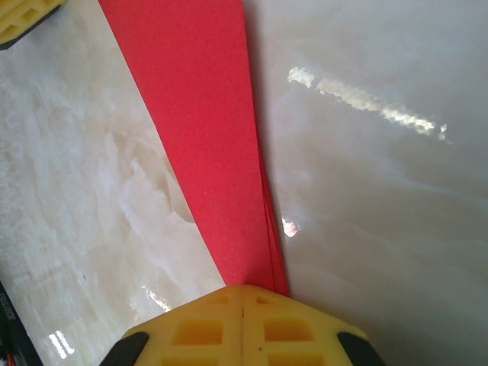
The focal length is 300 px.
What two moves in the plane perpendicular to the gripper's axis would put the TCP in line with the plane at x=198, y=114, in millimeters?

left: 13; up: 54

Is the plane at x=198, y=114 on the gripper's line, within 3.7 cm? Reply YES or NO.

NO

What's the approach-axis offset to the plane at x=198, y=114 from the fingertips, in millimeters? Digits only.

17

